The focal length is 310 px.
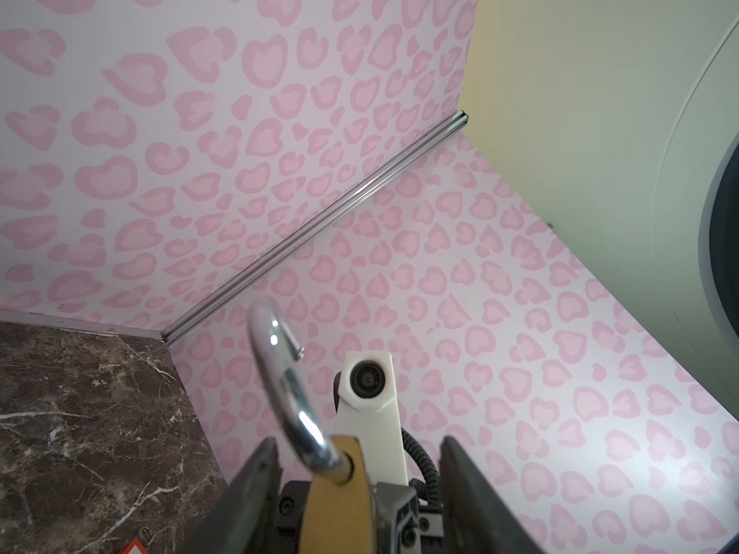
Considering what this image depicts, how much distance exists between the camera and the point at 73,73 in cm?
30.9

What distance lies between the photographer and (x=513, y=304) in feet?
2.50

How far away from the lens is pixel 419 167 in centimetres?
85.5

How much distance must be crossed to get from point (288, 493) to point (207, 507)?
550mm

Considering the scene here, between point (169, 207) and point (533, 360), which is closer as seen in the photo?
point (169, 207)

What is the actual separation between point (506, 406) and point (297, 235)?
0.63 m

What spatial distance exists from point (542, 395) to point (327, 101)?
0.73 m

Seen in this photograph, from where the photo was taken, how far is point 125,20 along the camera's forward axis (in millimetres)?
307

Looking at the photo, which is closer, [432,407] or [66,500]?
[66,500]

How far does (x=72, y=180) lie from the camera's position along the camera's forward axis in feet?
1.25

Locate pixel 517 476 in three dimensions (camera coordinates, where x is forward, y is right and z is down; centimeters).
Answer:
(67.6, 31.3, 39.7)

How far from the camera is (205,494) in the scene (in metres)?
0.57

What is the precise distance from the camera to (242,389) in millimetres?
753

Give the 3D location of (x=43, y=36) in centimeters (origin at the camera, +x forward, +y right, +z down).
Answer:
(27.7, -30.6, -21.1)

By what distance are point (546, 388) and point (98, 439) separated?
0.84 metres

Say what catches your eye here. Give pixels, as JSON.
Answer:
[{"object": "shackle", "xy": [280, 379]}]

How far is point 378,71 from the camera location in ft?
1.90

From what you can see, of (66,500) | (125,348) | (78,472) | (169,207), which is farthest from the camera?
(125,348)
